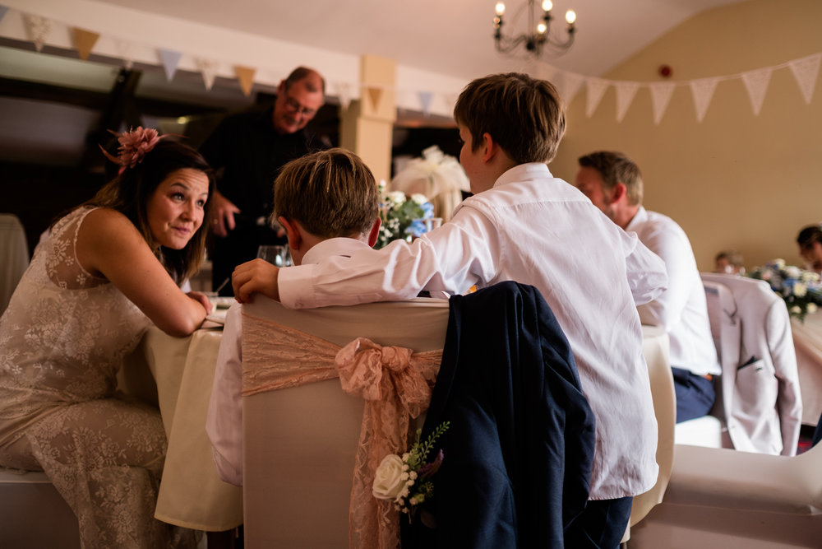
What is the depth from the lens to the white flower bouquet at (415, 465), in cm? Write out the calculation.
Opposite edges: (438, 424), (412, 517)
True size parallel to the image plane: about 15.2 cm
Size in the image = sqrt((438 - 412)^2 + (517 - 424)^2) = 97 px
Focal length: about 640 px
Distance = focal length * true size / size in the image = 640 * 15.2 / 97 = 100.3 cm
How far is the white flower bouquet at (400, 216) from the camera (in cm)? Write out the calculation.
Opposite edges: (380, 183), (380, 248)
True size parallel to the image plane: about 22.5 cm
Size in the image = 248 - 183 = 65 px
Distance = focal length * true size / size in the image = 640 * 22.5 / 65 = 221.5 cm
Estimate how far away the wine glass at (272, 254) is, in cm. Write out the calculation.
Opposite edges: (256, 256), (290, 256)
True size parallel to the image plane: about 10.7 cm
Size in the image = 290 - 256 = 34 px
Distance = focal length * true size / size in the image = 640 * 10.7 / 34 = 201.4 cm
